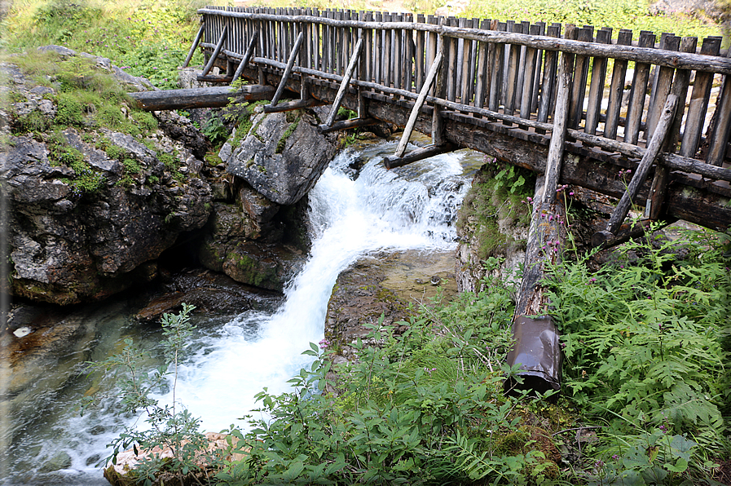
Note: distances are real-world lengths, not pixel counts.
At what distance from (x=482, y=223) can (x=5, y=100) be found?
26.2 feet

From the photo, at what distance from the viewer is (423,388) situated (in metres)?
2.48

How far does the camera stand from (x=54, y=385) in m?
7.36

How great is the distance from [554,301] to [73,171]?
7.99m

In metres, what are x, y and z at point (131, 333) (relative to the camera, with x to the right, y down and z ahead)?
(-4.50, 1.75, 8.64)

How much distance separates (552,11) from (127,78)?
14.7 metres

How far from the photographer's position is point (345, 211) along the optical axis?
37.3 ft

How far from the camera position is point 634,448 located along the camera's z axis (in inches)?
80.8

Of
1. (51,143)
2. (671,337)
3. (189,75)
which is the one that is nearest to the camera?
(671,337)

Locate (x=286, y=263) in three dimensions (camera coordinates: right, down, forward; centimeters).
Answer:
(-182, 48, 1034)

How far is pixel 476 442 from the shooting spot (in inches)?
93.7

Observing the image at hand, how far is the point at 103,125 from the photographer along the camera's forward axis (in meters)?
8.38

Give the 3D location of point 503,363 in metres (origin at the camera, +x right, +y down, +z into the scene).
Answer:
(0.95, 0.83, 3.10)

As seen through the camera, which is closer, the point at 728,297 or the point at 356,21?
the point at 728,297

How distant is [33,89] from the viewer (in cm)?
801

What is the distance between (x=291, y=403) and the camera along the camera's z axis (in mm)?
2680

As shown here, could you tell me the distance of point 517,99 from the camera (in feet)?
17.0

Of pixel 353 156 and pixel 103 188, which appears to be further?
pixel 353 156

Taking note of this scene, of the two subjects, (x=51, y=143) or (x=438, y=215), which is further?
(x=438, y=215)

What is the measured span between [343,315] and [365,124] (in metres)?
3.28

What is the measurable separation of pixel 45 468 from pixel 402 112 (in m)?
6.96

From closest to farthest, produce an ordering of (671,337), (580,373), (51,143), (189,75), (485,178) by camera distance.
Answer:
(671,337), (580,373), (485,178), (51,143), (189,75)

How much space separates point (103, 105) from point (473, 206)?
7.15 meters
